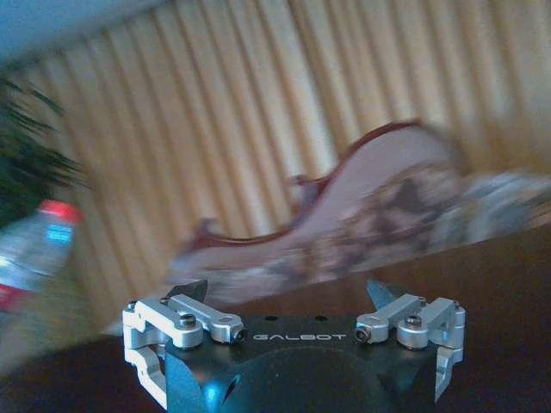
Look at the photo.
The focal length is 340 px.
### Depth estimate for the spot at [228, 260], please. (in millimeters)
1725 millimeters or so.

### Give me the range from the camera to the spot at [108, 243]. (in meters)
It's 2.517 meters away.

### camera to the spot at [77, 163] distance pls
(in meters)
Roughly 2.444 meters from the viewpoint.

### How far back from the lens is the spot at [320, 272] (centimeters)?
That's 148.6 centimeters.

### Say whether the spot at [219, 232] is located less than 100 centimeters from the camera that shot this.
Nope

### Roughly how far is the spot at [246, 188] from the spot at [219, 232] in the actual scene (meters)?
roughly 0.357 meters

